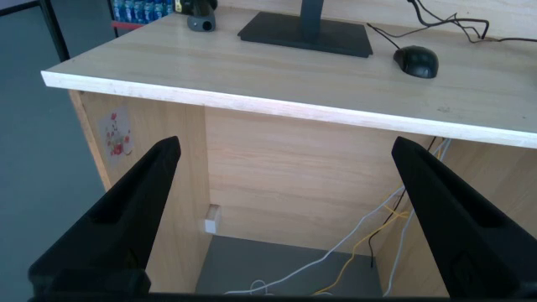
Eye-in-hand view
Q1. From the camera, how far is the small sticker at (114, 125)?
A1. 44 centimetres.

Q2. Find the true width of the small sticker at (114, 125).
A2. 5 centimetres.

